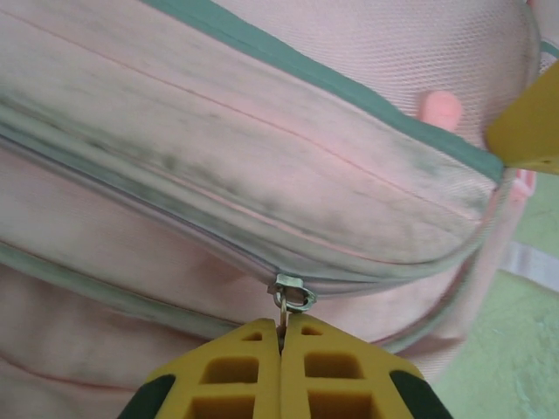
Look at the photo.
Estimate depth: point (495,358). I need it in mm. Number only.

219

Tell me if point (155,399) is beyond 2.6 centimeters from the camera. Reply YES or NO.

YES.

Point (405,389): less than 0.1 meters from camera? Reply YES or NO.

YES.

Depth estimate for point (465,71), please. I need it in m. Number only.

0.13

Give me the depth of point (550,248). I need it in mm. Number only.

259

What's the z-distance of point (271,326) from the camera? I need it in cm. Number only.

8

